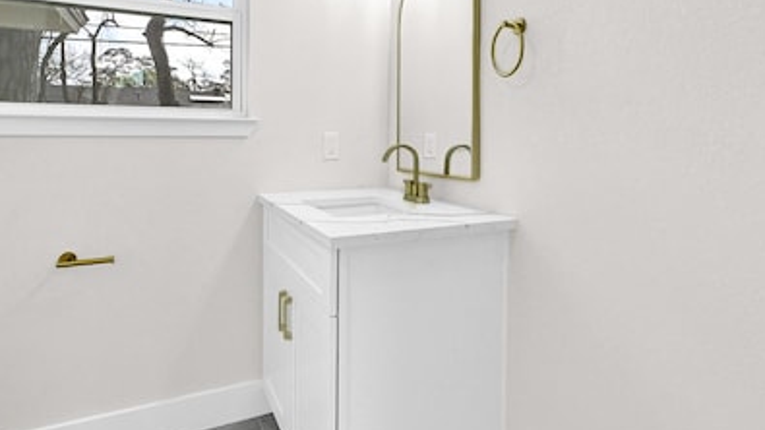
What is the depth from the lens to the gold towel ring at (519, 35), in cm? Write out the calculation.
Edges: (510, 19), (504, 78)
Actual span parallel to the image plane ≈ 17.1 cm
Span in pixels = √((510 - 504)² + (78 - 19)²) = 59 px
Focal length ≈ 530 px
Distance from the camera = focal length · actual span / span in pixels = 530 · 17.1 / 59 = 153.6 cm
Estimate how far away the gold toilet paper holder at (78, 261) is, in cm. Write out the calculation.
Edges: (55, 260), (115, 257)
Actual span parallel to the image plane ≈ 20.0 cm
Span in pixels = √((115 - 55)² + (260 - 257)²) = 60 px
Distance from the camera = focal length · actual span / span in pixels = 530 · 20.0 / 60 = 176.7 cm
